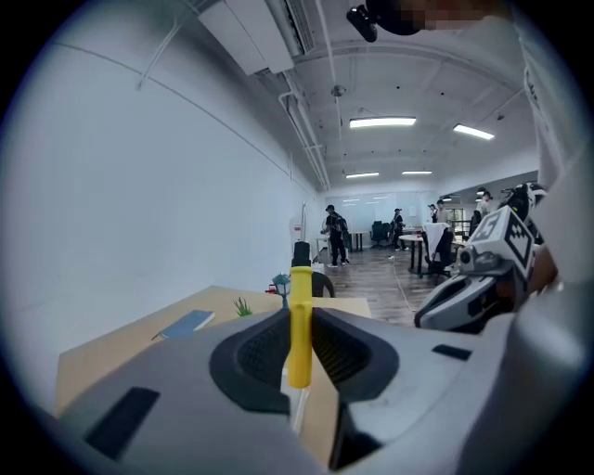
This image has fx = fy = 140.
[request] camera to the yellow-handled screwdriver at (302, 288) distance pls
A rough figure will do.
[reply] Roughly 0.1 meters from the viewpoint.
[request] camera to the spot at (392, 281) distance pls
A rough figure will do.
[reply] Roughly 2.2 meters from the viewpoint.
[request] camera to the spot at (428, 217) distance pls
A rough figure will do.
[reply] Roughly 4.1 meters from the viewpoint.
[request] camera to the spot at (300, 290) distance pls
A rough figure will do.
[reply] Roughly 0.1 meters from the viewpoint.
[request] camera to the spot at (342, 202) distance pls
A rough figure will do.
[reply] Roughly 5.0 meters from the viewpoint.
[request] camera to the spot at (415, 187) distance pls
A rough figure will do.
[reply] Roughly 4.2 meters from the viewpoint.
[request] At what distance from the camera does the spot at (314, 132) appear? A rough figure will do.
[reply] Around 2.3 meters.
